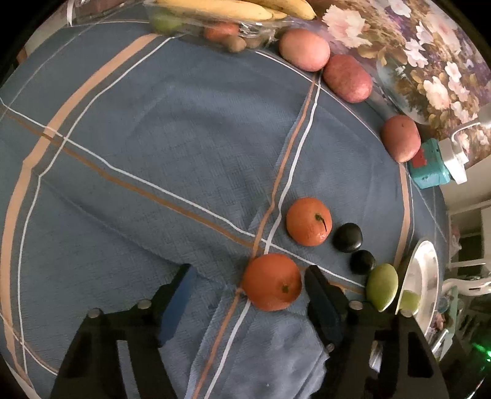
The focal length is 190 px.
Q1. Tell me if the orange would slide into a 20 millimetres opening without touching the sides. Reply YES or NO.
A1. NO

